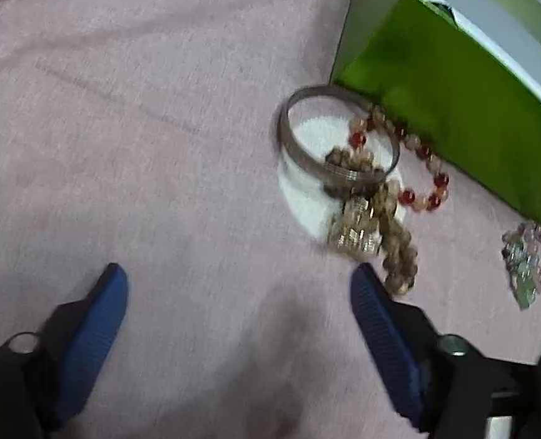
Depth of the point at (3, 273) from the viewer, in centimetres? About 10.9cm
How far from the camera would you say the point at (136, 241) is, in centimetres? About 13.3cm
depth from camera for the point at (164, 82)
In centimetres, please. About 15.7cm
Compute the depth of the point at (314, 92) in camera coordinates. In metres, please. About 0.188m
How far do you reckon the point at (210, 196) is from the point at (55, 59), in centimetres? About 9.3cm
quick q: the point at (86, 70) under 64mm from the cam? Nope
